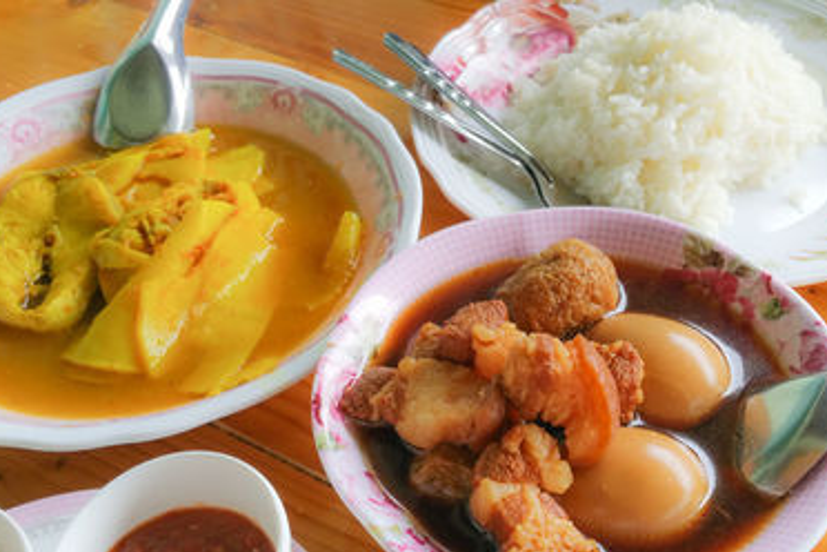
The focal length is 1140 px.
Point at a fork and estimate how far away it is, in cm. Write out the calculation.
Location: (447, 119)
Opposite edges: (334, 50), (554, 183)
Size in pixels = sqrt((554 - 334)**2 + (183 - 50)**2) = 257 px
Real size ~ 11.7 cm
Distance = focal length * real size / size in pixels = 1140 * 11.7 / 257 = 51.9 cm
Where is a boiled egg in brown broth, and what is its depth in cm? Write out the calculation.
Location: (672, 368)
Opposite edges: (621, 314), (714, 410)
Size in pixels = sqrt((714 - 621)**2 + (410 - 314)**2) = 134 px
Real size ~ 4.5 cm
Distance = focal length * real size / size in pixels = 1140 * 4.5 / 134 = 38.3 cm
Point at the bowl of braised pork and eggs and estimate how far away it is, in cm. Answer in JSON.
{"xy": [568, 417], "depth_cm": 35.5}
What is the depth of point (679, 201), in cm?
48.6
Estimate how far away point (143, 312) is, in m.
0.431
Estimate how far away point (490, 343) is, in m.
0.362
